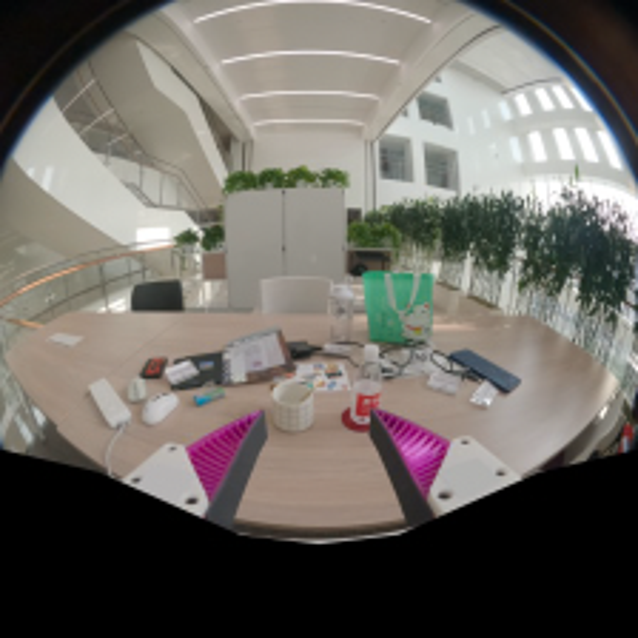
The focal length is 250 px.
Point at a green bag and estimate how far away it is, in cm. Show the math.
Location: (397, 303)
Endpoints: (397, 274), (397, 340)
Span in pixels = 340 − 274 = 66 px
Physical span ≈ 23.6 cm
Depth = focal length × physical span / span in pixels = 250 × 23.6 / 66 = 89.4 cm
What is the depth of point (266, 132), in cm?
594.8
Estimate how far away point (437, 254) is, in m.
3.97
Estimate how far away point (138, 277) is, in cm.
433.2
